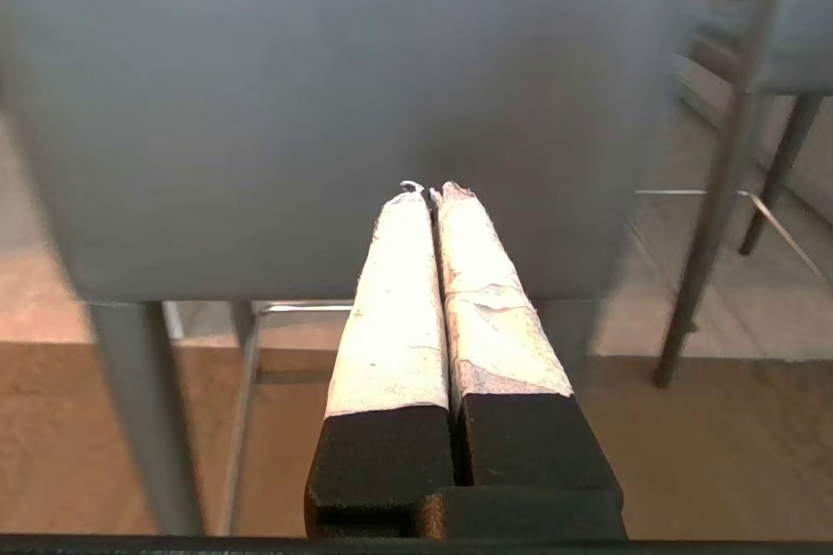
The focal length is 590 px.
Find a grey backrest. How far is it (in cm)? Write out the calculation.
Position in the image: (255, 64)
Edges: (1, 105), (668, 105)
Apparent span = 668 - 1 = 667 px
Physical span: about 36.1 cm
Distance from the camera = focal length * physical span / apparent span = 590 * 36.1 / 667 = 31.9 cm
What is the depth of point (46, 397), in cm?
100.6
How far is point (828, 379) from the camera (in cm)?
105.6
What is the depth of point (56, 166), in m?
0.333
